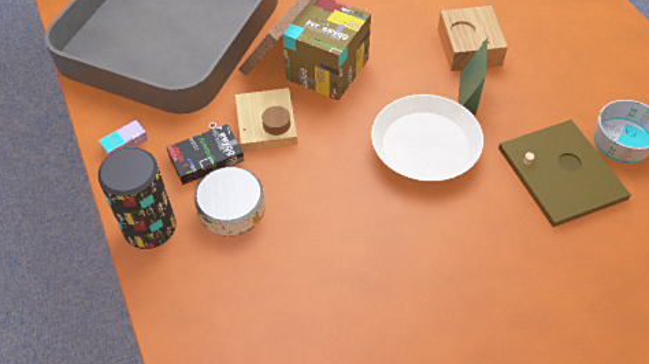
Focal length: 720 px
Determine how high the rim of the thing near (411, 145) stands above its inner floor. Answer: roughly 1.9 cm
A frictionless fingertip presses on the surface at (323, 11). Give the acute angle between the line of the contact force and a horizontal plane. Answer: roughly 90°
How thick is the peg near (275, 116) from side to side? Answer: roughly 3.7 cm
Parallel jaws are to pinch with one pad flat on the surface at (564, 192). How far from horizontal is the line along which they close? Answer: roughly 90°
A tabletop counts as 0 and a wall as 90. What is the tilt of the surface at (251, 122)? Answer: roughly 1°
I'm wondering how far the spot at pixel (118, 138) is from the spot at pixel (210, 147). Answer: roughly 12.4 cm
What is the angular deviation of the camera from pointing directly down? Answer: roughly 35°
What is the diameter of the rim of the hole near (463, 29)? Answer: roughly 3.5 cm
